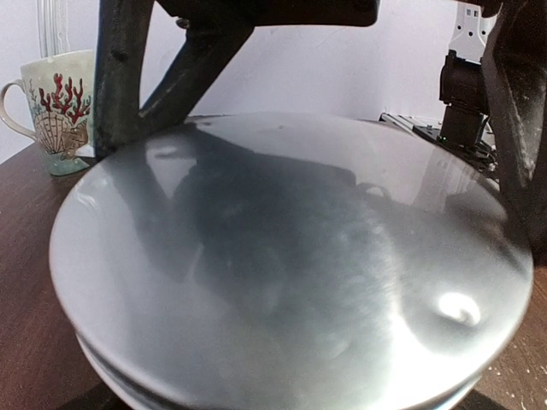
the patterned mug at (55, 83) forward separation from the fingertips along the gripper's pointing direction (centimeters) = 18.8
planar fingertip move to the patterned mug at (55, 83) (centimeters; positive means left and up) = (23.9, 12.2)
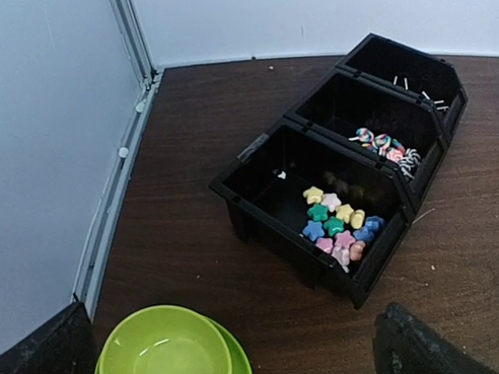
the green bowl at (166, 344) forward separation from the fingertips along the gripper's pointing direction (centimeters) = 12.1
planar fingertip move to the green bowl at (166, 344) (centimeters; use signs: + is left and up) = (6.3, -19.6)
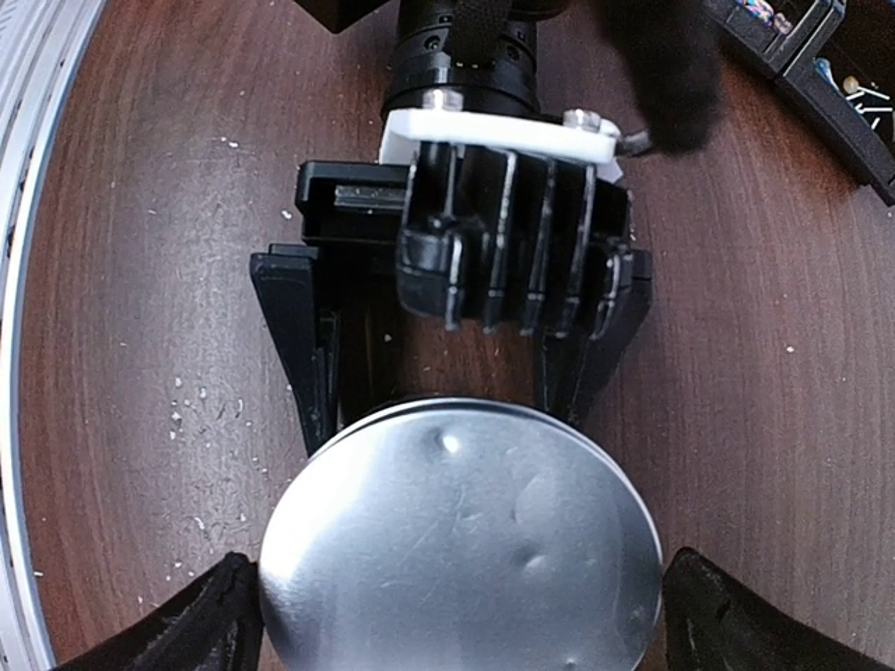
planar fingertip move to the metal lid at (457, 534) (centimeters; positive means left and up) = (0.1, 1.4)
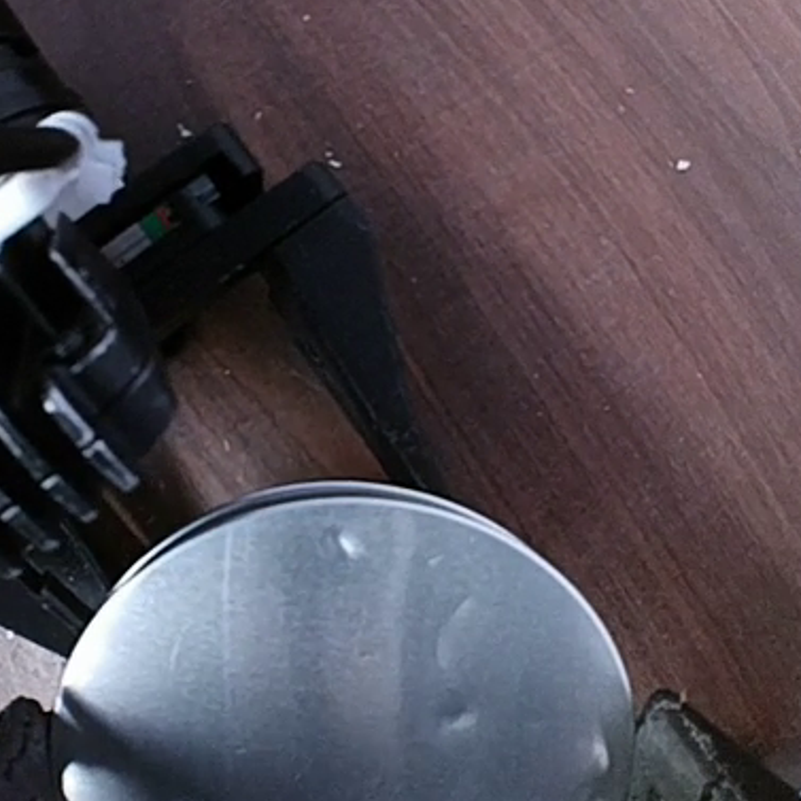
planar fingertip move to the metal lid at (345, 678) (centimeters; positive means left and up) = (0.0, 0.8)
